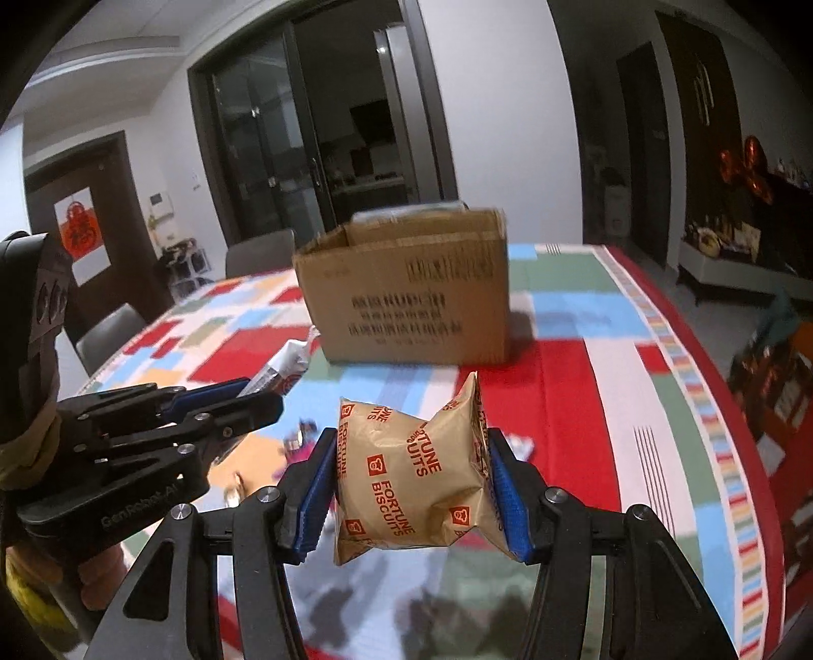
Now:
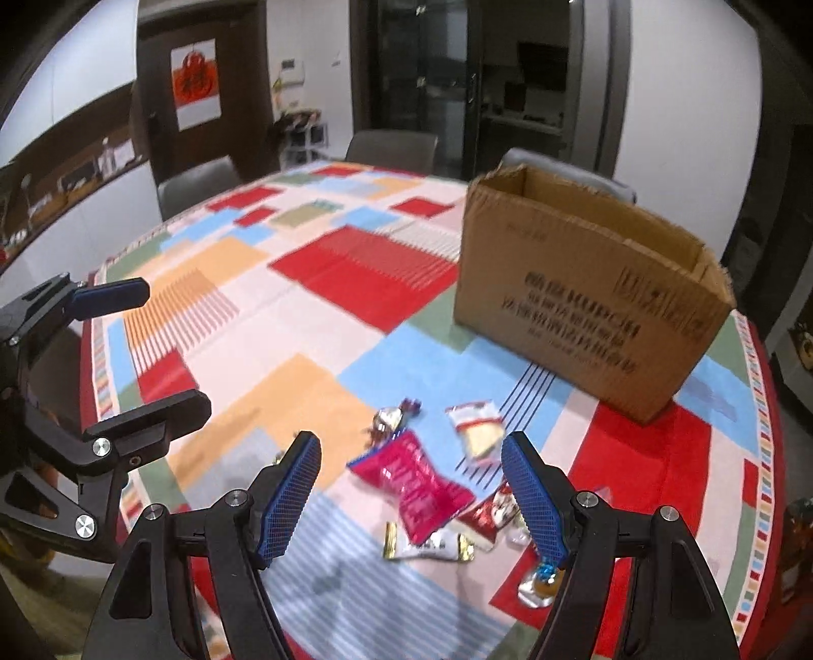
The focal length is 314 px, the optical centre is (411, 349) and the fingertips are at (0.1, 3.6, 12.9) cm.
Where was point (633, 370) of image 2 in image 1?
[461, 328]
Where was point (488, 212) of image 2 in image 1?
[309, 272]
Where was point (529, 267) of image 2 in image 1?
[351, 295]
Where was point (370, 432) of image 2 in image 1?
[283, 453]
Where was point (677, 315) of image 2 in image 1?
[462, 269]
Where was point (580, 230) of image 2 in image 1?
[366, 253]
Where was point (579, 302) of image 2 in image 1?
[393, 301]
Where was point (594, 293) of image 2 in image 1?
[398, 289]
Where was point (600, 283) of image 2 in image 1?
[398, 279]
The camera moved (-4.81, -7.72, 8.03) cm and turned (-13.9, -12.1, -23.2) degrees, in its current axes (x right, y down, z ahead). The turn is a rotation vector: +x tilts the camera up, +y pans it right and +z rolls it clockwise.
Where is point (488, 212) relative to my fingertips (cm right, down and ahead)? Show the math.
Match in image 1: (309, 272)
Lens distortion: too large to triangulate
Estimated depth ≈ 22.6 cm
Right of the camera ≈ 6.1 cm
Down from the camera ≈ -10.9 cm
Offset = (right, down, depth) - fingertips = (6.1, -10.9, 22.6) - (0.1, 3.6, 12.9) = (6.0, -14.5, 9.7) cm
Would closing now pinch that exact spot? no
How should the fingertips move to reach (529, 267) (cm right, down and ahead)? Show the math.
Match in image 1: (351, 295)
Lens distortion: too large to triangulate
Estimated depth ≈ 23.3 cm
Right of the camera ≈ 9.5 cm
Down from the camera ≈ -6.6 cm
Offset = (right, down, depth) - fingertips = (9.5, -6.6, 23.3) - (0.1, 3.6, 12.9) = (9.4, -10.2, 10.4) cm
Would closing now pinch that exact spot? no
